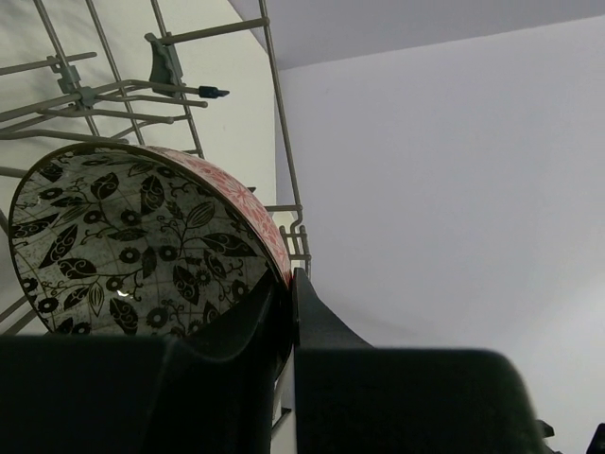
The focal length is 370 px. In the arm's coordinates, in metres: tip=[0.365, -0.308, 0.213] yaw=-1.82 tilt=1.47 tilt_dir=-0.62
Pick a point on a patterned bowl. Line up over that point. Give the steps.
Patterned bowl: pixel (137, 240)
Where the gripper would land: (89, 280)
Error right in the image ≈ 0.005 m
Error up in the image ≈ 0.020 m
Image right, in the arm's axes = (cos(yaw), sin(yaw)) = (cos(-1.82), sin(-1.82)) = (-0.247, -0.969)
Image up, in the arm's axes = (-sin(yaw), cos(yaw)) = (0.969, -0.247)
Move = error right · image right + error up · image up = 0.005 · (-0.247, -0.969) + 0.020 · (0.969, -0.247) = (0.018, -0.010) m
Target = tip + move = (0.365, -0.308) + (0.018, -0.010) = (0.383, -0.318) m
Distance to move = √(0.018² + (-0.010)²) = 0.021 m
Lined up before the move (within 0.02 m)? 0.021 ≥ 0.02, so no
